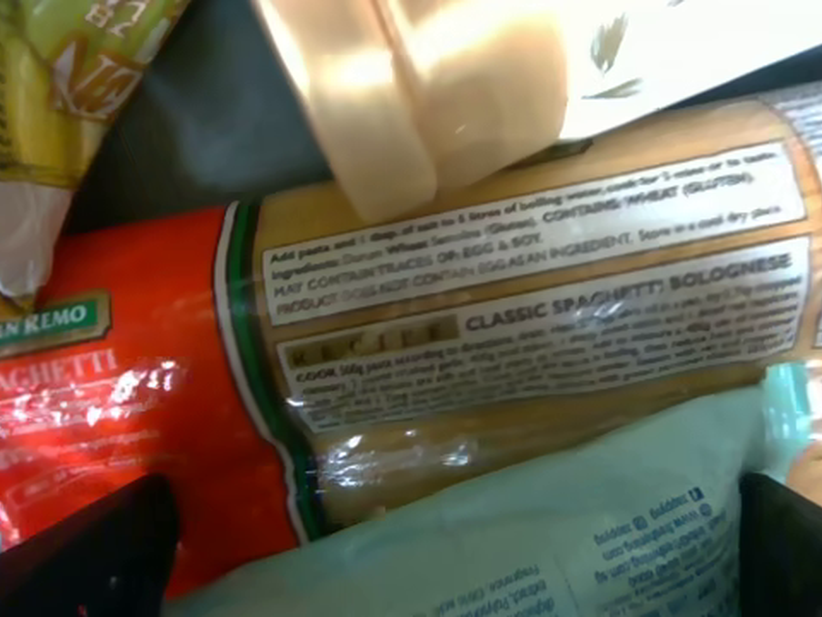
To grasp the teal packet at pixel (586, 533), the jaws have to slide right.
